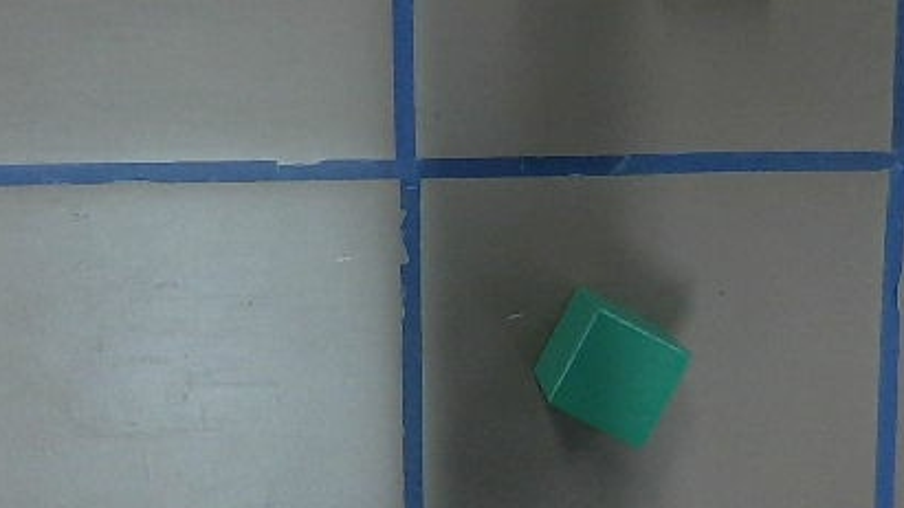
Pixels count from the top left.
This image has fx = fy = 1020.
Q1. How much is the width of the green cube?
A1. My estimate is 0.063 m.

Q2. Tell me the distance from the viewpoint to the green cube.
A2. The depth is 0.455 m.

